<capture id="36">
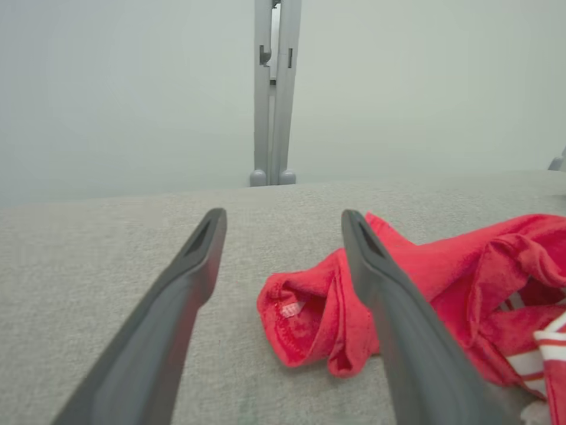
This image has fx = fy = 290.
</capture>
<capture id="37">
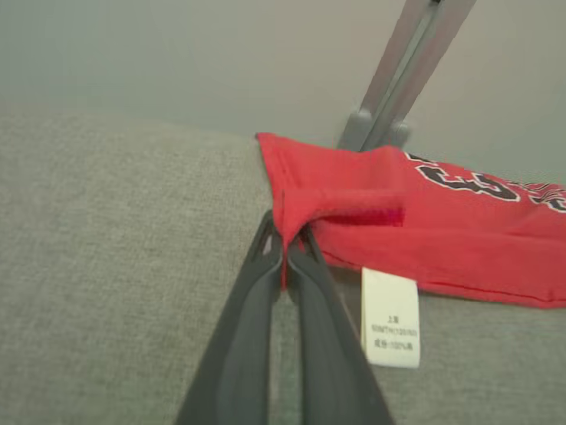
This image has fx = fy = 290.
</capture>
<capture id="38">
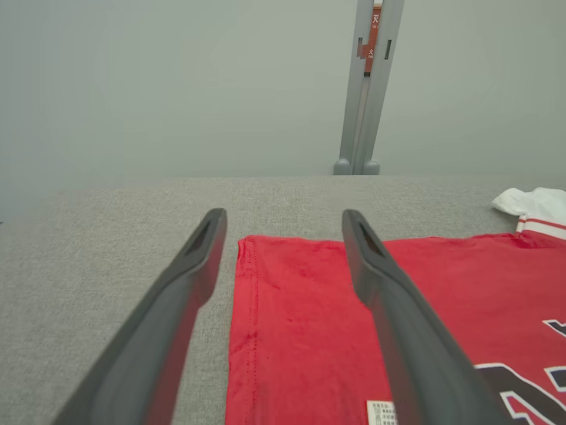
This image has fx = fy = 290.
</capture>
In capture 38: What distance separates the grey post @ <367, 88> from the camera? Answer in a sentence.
The distance from the camera to the grey post @ <367, 88> is 601 mm.
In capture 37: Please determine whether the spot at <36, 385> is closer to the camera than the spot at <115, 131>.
yes
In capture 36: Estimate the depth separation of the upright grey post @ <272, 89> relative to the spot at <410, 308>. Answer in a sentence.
Taking the spot at <410, 308> as the reference, the upright grey post @ <272, 89> is farther away by 512 mm.
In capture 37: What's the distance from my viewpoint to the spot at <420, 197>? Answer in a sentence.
Looking through the camera, the spot at <420, 197> is about 181 mm away.
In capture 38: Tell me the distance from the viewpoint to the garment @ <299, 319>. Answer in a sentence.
The garment @ <299, 319> sits 208 mm from the camera.
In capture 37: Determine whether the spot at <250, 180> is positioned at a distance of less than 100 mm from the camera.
no
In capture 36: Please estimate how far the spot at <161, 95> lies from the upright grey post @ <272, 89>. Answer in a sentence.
distance from the spot at <161, 95> to the upright grey post @ <272, 89> is roughly 218 mm
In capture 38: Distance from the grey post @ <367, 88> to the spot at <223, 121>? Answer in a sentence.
A string stretched from the spot at <223, 121> to the grey post @ <367, 88> would measure 319 mm.
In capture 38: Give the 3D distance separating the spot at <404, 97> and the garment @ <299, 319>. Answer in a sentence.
The Euclidean distance from the spot at <404, 97> to the garment @ <299, 319> measures 566 mm.
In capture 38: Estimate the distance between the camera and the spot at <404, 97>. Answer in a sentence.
The depth of the spot at <404, 97> is 603 mm.
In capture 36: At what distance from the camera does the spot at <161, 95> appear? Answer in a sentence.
The camera sees the spot at <161, 95> at a depth of 536 mm.
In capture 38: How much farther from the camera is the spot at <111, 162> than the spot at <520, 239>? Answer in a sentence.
The difference in camera distance, the spot at <111, 162> minus the spot at <520, 239>, is 415 mm.
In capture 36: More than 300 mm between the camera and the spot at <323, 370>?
no
